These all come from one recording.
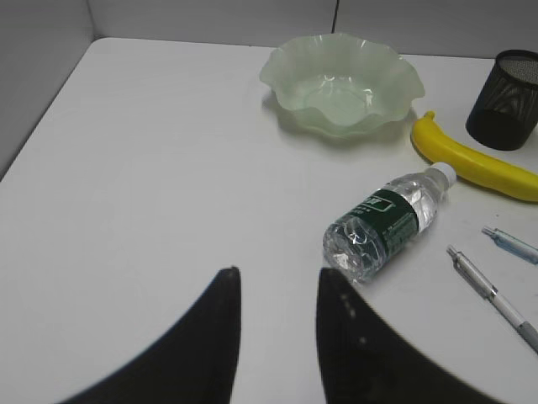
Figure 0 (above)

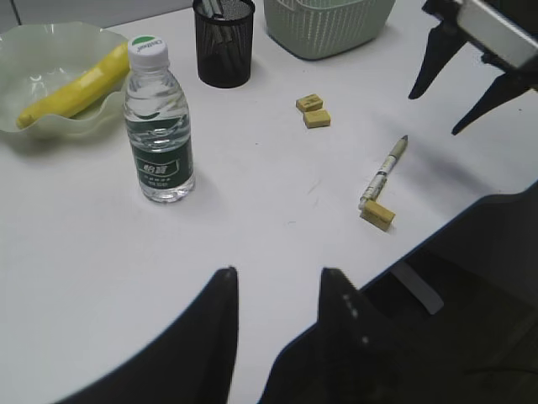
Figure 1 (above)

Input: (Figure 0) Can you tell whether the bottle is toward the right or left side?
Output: right
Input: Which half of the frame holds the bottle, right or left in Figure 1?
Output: left
